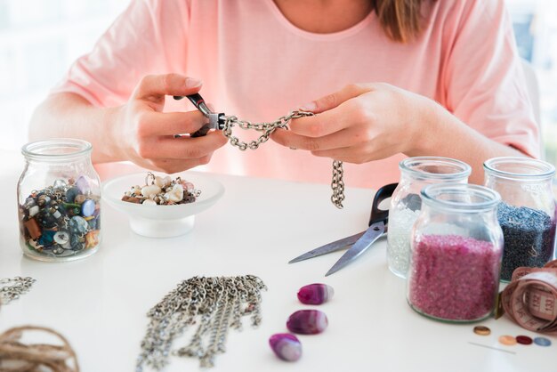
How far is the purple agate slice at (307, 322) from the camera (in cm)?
69.3
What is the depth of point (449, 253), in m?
0.709
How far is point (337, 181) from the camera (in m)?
0.967
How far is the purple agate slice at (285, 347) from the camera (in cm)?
63.9
